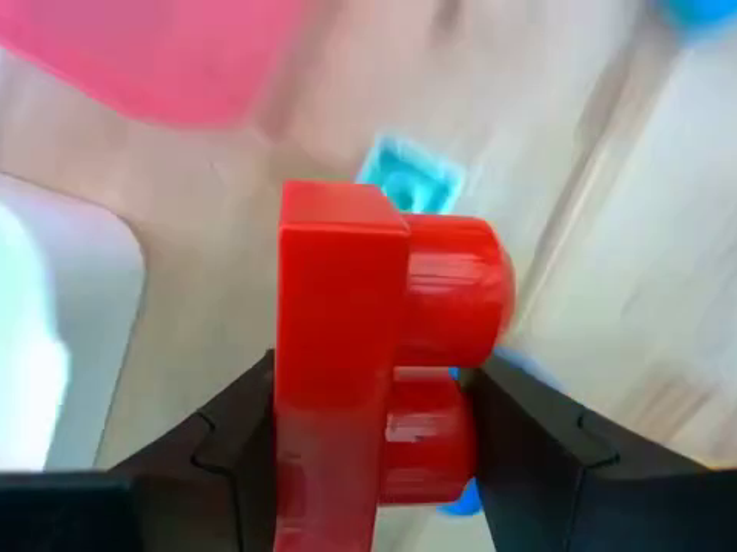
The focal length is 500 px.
Give me the depth of the red block located at x=381, y=361. Report lengths in mm. Digits only.
78

Work out how far pixel x=131, y=299 is from the camera's viewpoint. Report lengths in mm. Digits only.
187

Is pixel x=301, y=32 in excess of 300 mm from the lens?
no

Pixel x=88, y=71 — depth? Report lengths in mm. Digits only.
181

